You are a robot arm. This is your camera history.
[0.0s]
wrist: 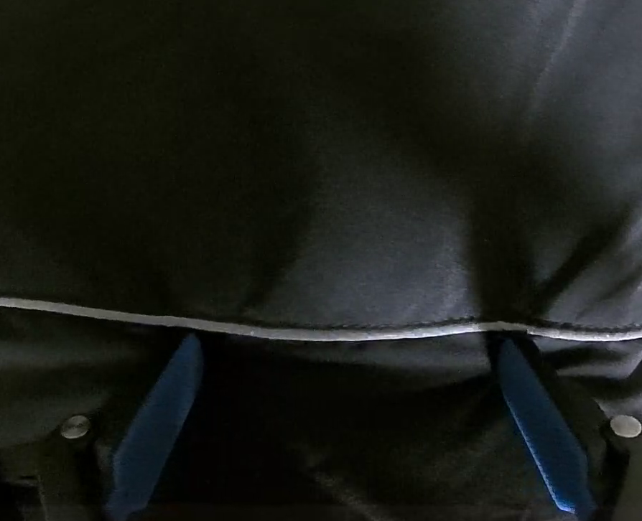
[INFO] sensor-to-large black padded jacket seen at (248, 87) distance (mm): 97
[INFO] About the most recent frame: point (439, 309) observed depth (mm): 104
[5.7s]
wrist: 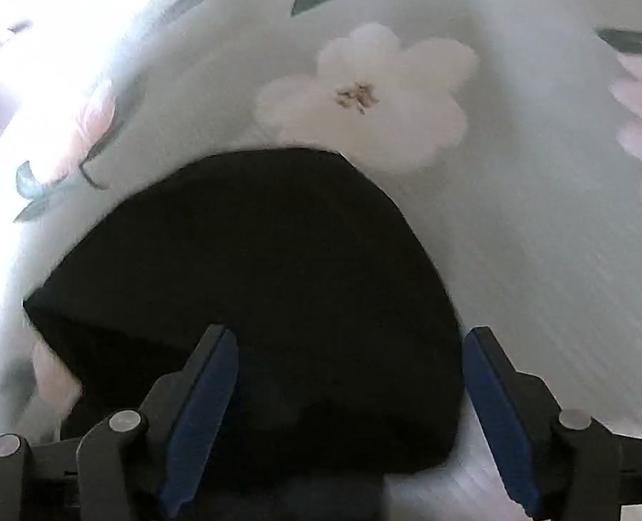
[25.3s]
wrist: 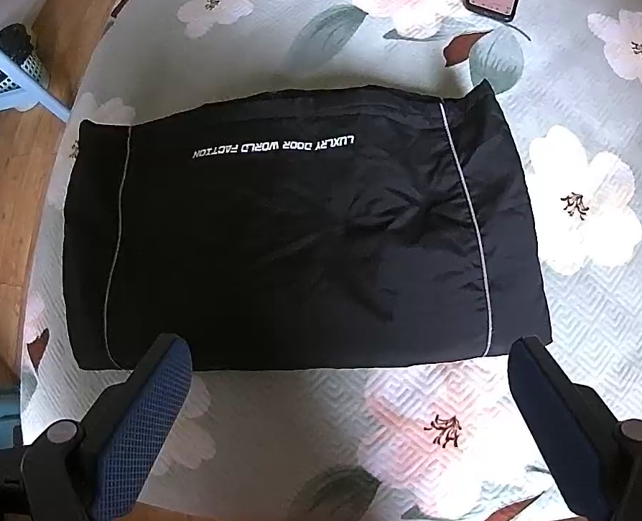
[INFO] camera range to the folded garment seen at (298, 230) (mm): 432
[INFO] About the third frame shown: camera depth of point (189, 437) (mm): 480
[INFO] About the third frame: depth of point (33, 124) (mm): 1335
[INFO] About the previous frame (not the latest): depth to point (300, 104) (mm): 378
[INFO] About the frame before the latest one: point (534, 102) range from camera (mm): 296
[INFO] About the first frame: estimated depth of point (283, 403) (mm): 111
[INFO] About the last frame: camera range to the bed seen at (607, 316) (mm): 454
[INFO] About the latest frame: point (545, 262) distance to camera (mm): 480
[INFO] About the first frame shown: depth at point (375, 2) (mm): 92
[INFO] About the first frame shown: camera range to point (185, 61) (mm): 96
